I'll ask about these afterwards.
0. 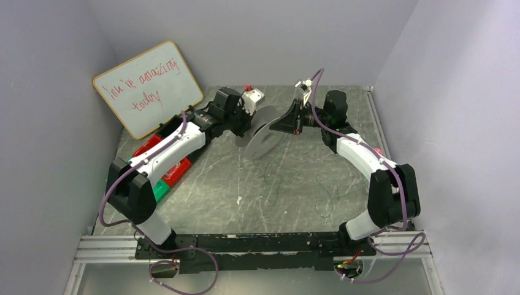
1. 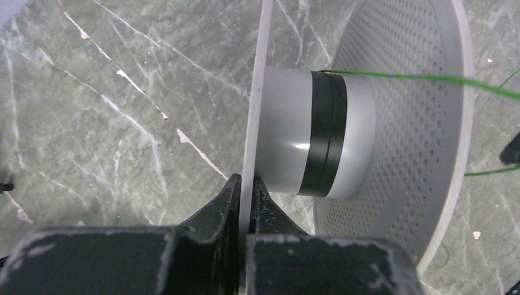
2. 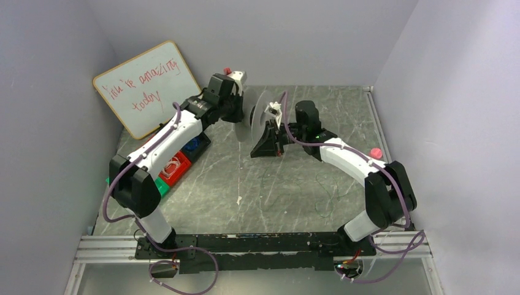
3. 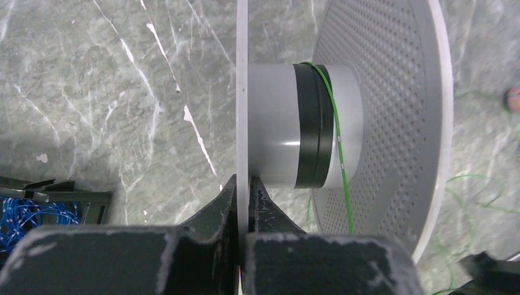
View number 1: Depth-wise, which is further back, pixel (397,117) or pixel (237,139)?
pixel (237,139)
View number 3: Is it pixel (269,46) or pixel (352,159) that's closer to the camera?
pixel (352,159)
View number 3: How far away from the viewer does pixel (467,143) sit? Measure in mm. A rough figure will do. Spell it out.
four hundred thirty-two millimetres
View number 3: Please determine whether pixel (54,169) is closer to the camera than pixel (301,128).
no
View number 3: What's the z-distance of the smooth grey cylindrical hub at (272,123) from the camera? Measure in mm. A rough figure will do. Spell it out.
one hundred forty-two millimetres
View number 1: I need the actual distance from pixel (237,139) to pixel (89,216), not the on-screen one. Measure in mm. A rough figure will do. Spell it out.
two hundred nineteen millimetres
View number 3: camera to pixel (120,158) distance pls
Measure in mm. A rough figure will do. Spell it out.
three hundred thirty-two millimetres
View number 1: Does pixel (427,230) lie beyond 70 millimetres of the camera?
yes
